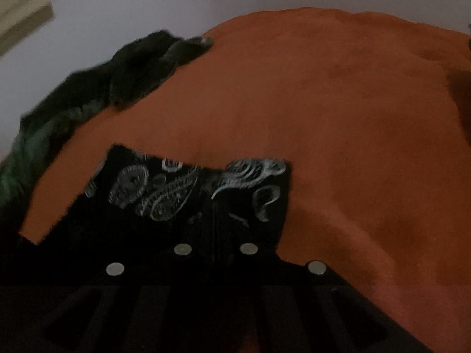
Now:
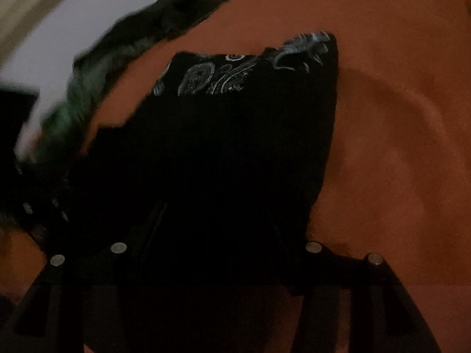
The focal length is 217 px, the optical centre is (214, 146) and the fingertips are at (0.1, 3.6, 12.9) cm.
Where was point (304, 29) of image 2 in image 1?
[257, 134]
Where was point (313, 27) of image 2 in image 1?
[267, 133]
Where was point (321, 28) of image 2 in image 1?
[275, 143]
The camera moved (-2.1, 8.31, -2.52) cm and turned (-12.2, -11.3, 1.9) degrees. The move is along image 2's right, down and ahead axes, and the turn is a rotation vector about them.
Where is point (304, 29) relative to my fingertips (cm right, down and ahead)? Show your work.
Same point in image 1: (257, 134)
Lens distortion: too large to triangulate
Depth: about 22.5 cm
Right of the camera: about 11.3 cm
Down from the camera: about -14.6 cm
Offset = (right, down, depth) - fingertips = (11.3, -14.6, 22.5) - (0.1, 3.6, 12.9) = (11.2, -18.2, 9.6) cm
Would the fingertips close on that exact spot? no
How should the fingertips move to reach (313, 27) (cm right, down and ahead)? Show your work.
Same point in image 1: (267, 133)
Lens distortion: too large to triangulate
Depth: about 21.8 cm
Right of the camera: about 12.3 cm
Down from the camera: about -14.7 cm
Offset = (right, down, depth) - fingertips = (12.3, -14.7, 21.8) - (0.1, 3.6, 12.9) = (12.2, -18.3, 8.9) cm
Would the fingertips close on that exact spot? no
